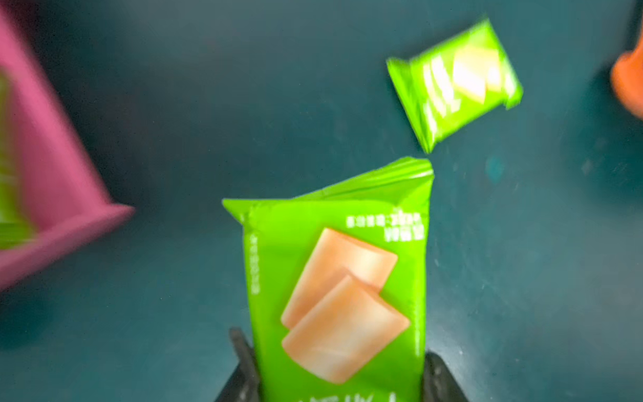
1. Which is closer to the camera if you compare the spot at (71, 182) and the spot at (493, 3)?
spot at (71, 182)
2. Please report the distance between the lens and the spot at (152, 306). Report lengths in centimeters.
20.1
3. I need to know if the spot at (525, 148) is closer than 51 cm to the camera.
yes
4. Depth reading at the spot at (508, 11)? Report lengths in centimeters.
22.2
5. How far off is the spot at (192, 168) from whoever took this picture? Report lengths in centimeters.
20.5
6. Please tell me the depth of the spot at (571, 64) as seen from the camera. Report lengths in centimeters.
22.3
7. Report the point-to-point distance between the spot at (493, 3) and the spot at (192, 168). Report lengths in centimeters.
21.8
